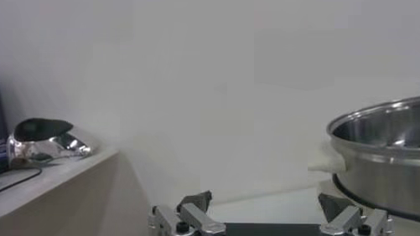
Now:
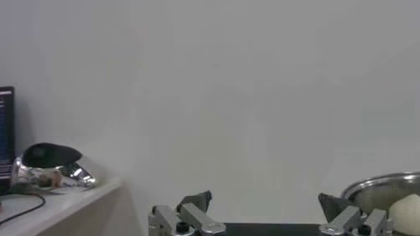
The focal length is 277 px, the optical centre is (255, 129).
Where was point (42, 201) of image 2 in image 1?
[39, 170]
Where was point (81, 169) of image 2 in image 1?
[76, 140]
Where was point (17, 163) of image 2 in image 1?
[10, 142]
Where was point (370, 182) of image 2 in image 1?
[358, 114]
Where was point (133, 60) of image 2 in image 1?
[109, 24]
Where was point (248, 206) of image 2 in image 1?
[244, 159]
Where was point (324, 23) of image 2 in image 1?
out of view
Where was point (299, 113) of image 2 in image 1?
[285, 59]
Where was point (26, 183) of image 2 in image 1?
[22, 159]
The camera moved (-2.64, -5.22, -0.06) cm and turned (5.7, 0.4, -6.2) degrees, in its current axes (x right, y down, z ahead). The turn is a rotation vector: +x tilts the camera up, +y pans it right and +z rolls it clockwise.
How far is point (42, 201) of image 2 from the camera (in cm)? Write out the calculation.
Match in image 1: (39, 170)
Lens distortion: small
Corrected for the turn = (39, 170) rotated by (-5.7, -0.4, 6.2) degrees = (28, 174)
Disparity in y = 174 - 201 = -27 px
Pixels from centre = 174 - 129 = 45 px
Depth = (focal length × move down - pixels from centre × move ahead) / disparity = (277 × (-5.22) - 45 × (-0.06)) / (-27) = (-1445.94 - (-2.7)) / (-27) = -1443.24 / (-27) = 53.5 cm
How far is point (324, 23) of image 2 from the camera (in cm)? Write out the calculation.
Match in image 1: out of view, so can't triangulate
Estimated depth ≈ 62.2 cm
